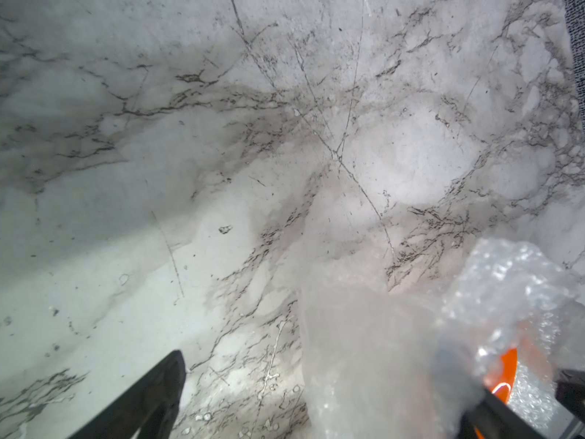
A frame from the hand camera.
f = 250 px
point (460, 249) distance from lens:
23.3 centimeters
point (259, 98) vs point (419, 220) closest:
point (259, 98)
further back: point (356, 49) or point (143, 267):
point (356, 49)
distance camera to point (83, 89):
13.7 centimeters
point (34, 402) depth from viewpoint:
13.7 centimeters
